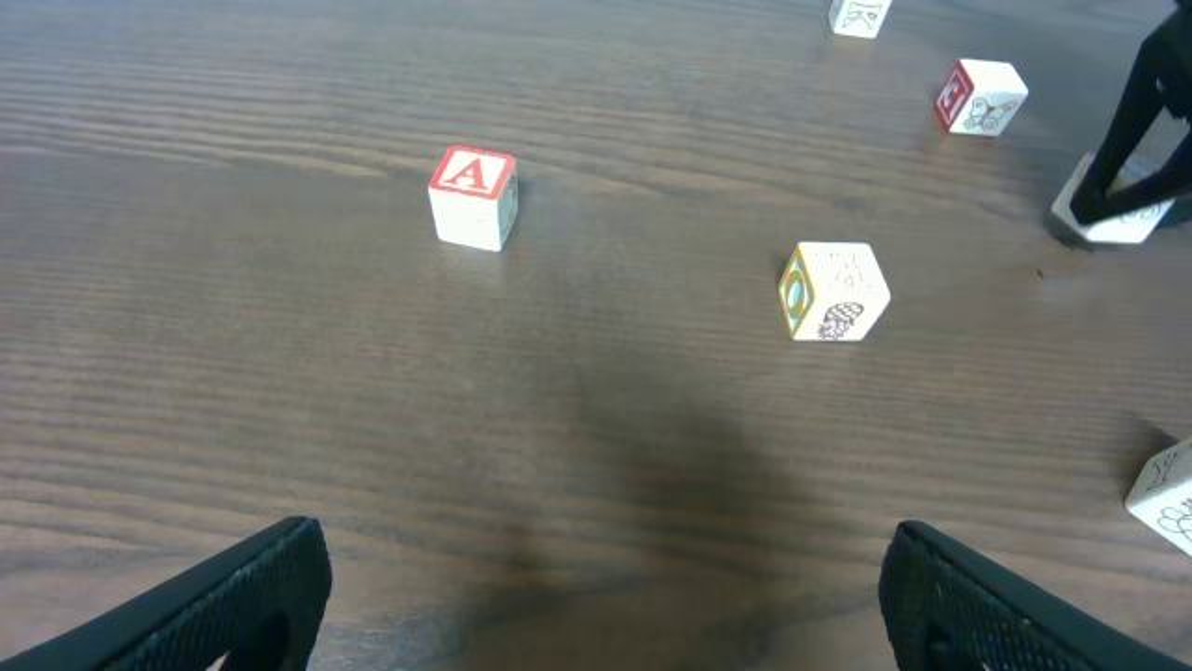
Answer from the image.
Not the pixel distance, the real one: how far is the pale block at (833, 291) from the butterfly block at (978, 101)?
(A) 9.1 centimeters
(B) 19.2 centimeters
B
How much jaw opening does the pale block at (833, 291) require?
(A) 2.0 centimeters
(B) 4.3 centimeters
B
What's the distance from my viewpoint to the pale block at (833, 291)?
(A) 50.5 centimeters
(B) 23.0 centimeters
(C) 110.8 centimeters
B
